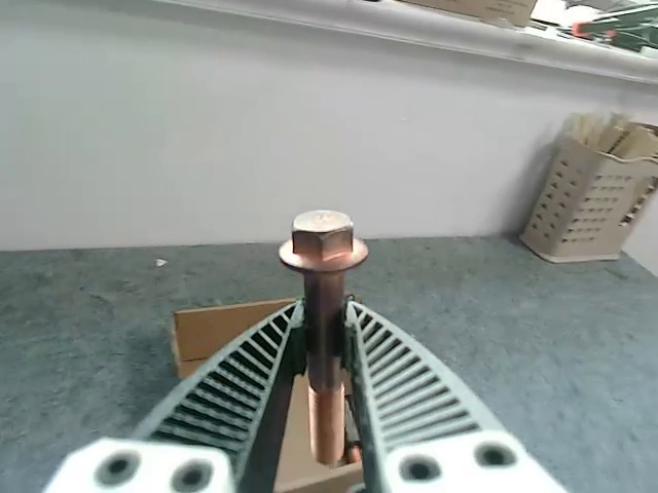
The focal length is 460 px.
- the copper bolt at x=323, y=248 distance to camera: 0.113 m
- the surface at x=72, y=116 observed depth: 0.405 m
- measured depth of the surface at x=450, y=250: 0.617 m
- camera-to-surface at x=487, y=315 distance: 0.507 m
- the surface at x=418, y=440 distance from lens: 0.078 m
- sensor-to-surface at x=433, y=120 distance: 0.535 m
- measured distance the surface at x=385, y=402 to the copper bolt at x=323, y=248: 0.040 m
